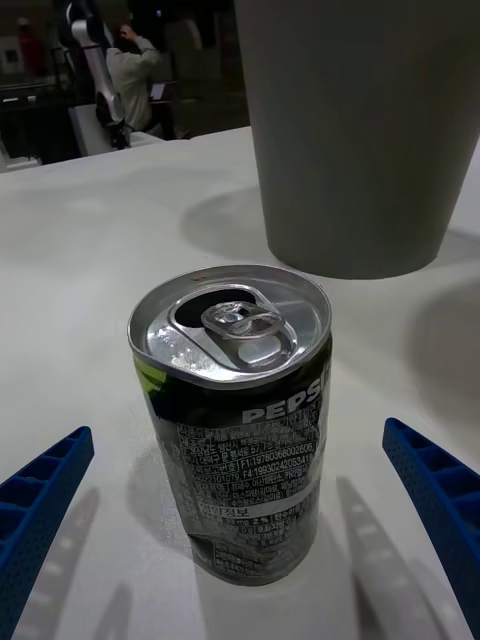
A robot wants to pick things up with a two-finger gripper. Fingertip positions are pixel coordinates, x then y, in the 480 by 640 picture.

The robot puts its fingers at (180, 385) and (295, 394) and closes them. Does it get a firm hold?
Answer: No

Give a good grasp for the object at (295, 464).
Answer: [[111, 405], [357, 382]]

